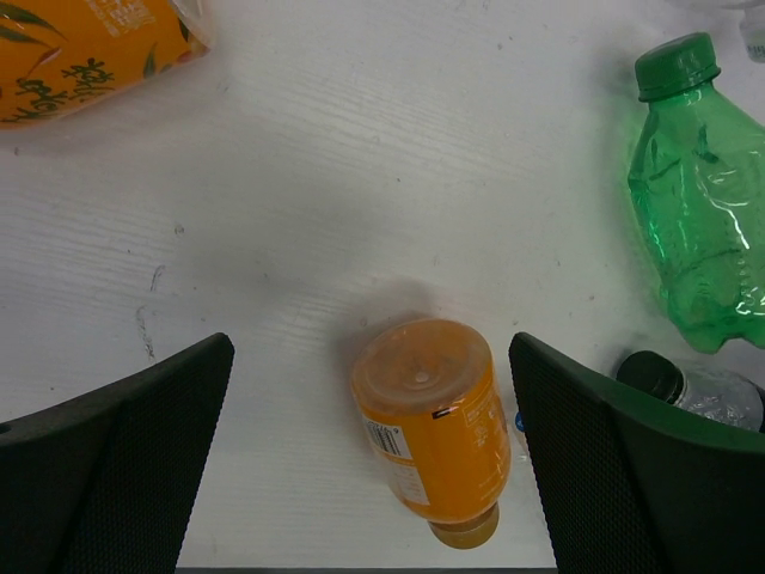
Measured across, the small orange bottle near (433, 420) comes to 6 centimetres.
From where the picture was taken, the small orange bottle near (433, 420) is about 18 centimetres away.
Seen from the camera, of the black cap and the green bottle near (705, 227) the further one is the black cap.
